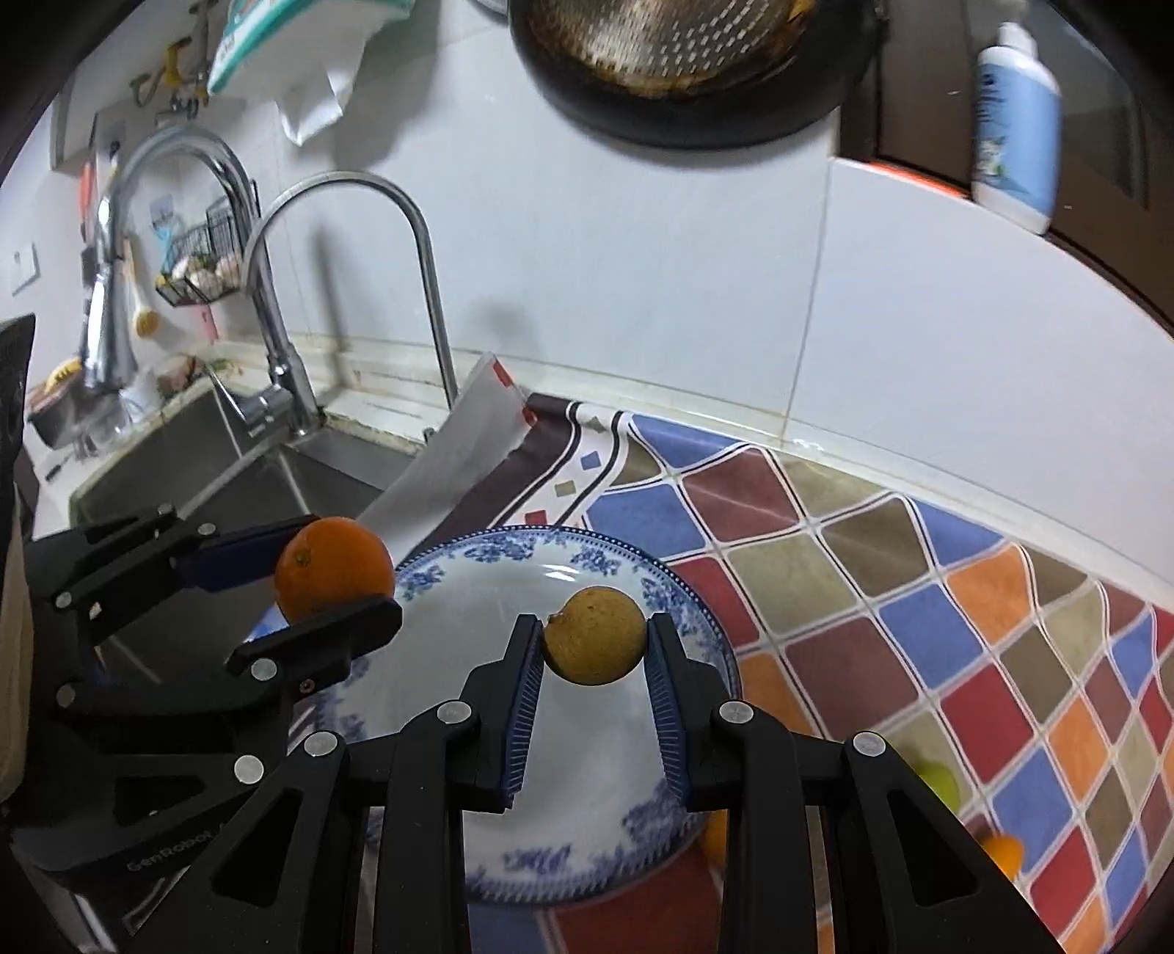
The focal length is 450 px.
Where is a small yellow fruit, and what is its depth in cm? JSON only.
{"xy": [593, 641], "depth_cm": 10.8}
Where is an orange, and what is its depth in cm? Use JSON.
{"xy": [336, 561], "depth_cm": 12.1}
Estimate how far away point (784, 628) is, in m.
0.242
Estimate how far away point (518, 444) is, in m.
0.370
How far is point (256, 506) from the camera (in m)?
0.367
